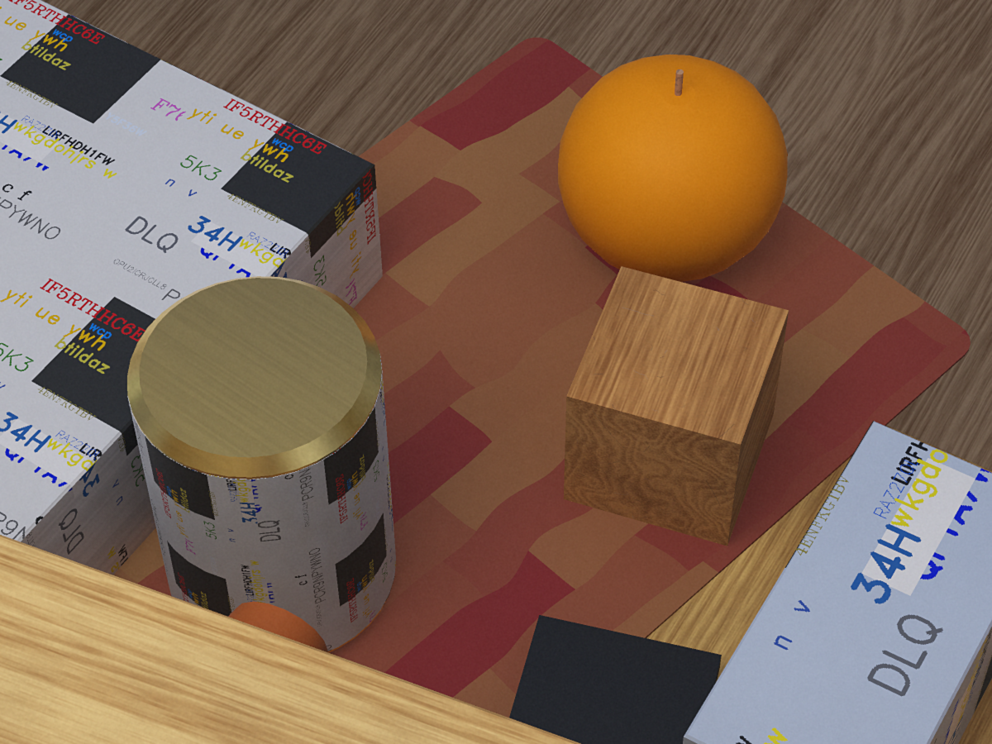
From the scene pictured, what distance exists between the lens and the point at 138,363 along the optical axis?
676 mm

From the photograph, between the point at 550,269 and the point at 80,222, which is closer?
the point at 80,222

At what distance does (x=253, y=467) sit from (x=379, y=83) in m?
1.243

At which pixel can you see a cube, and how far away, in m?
[673, 404], 0.731 m

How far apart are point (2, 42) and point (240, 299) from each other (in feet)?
0.641

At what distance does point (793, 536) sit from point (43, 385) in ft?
0.816

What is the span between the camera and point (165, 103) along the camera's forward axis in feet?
2.651

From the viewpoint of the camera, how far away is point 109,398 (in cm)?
73.0

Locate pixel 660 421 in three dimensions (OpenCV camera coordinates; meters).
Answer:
(0.051, 0.015, 0.727)

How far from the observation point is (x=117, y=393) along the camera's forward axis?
28.76 inches

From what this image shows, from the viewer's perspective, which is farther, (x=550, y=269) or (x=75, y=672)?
(x=550, y=269)

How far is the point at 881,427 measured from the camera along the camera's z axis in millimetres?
701

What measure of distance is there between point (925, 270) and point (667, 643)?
105.9 cm

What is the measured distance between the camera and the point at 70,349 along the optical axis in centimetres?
74.2

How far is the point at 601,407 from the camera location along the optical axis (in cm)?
73.1

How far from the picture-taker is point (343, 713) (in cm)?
45.4

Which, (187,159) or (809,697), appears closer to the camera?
(809,697)

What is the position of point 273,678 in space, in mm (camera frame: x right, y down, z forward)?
(-44, 60, 459)
